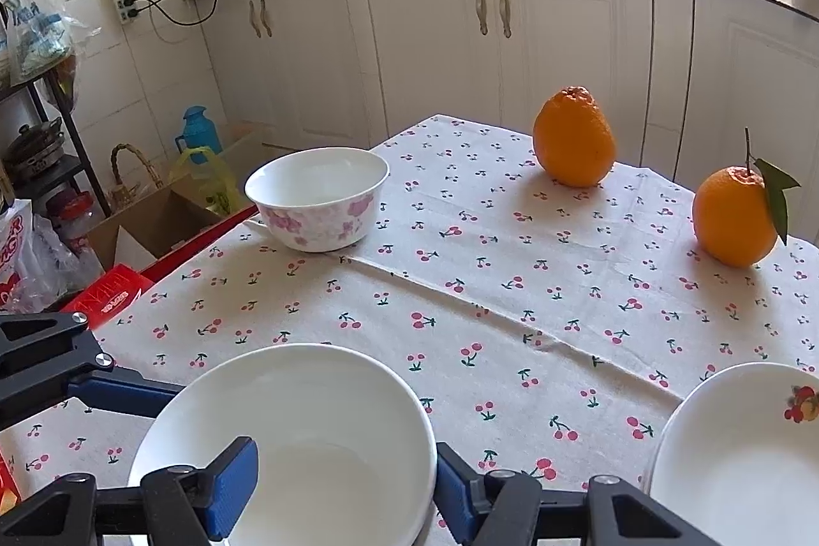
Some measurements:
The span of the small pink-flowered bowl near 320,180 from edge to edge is 3.5 inches.
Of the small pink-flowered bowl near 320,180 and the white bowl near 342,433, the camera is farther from the small pink-flowered bowl.
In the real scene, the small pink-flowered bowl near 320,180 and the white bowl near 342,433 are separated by 11.2 inches, point to point.
